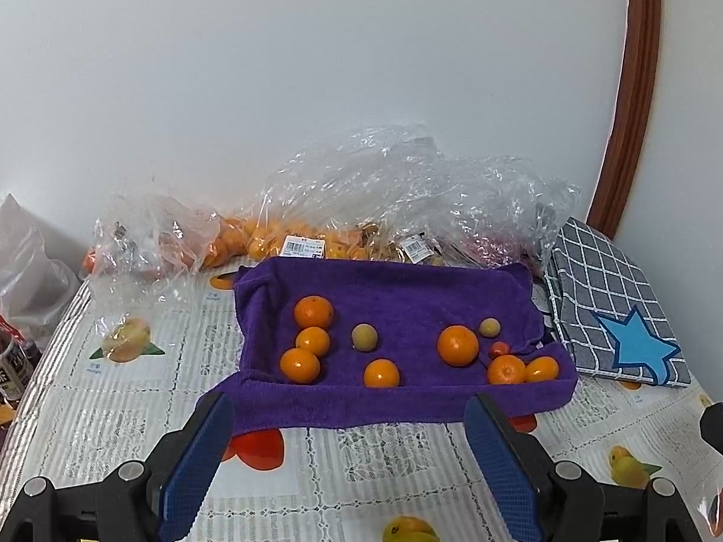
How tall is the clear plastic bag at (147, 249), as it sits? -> 4.0 inches
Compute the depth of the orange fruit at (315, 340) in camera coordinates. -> 13.8 inches
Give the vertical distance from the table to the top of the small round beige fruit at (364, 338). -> 1.0 inches
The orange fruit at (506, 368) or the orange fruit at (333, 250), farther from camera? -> the orange fruit at (333, 250)
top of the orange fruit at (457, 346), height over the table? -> 1.6 inches
